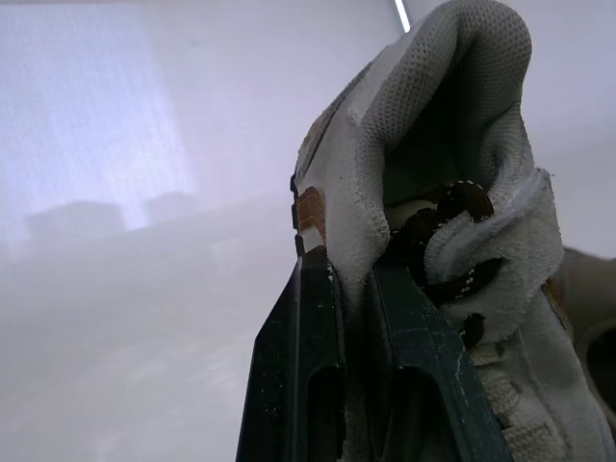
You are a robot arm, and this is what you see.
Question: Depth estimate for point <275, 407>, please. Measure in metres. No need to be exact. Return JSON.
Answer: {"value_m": 0.06}

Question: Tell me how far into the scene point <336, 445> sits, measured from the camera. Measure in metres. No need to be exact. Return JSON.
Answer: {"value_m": 0.06}

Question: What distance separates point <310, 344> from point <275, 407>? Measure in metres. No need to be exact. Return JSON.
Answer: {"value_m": 0.01}

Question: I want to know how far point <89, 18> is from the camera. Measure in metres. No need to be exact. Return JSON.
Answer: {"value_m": 0.56}

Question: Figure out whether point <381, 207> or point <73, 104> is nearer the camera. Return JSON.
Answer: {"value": "point <381, 207>"}

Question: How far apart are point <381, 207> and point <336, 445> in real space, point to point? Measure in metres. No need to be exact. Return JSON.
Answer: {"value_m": 0.05}

